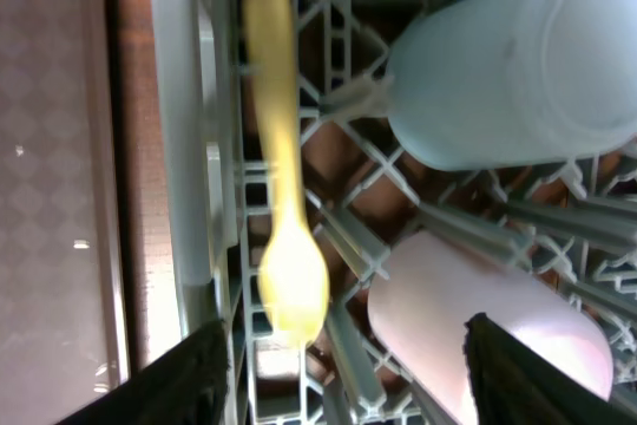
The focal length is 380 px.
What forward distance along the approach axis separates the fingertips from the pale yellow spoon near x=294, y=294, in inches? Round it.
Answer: 3 inches along the approach axis.
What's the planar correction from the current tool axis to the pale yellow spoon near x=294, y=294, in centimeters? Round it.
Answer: Move the gripper 2 centimeters left and 4 centimeters down.
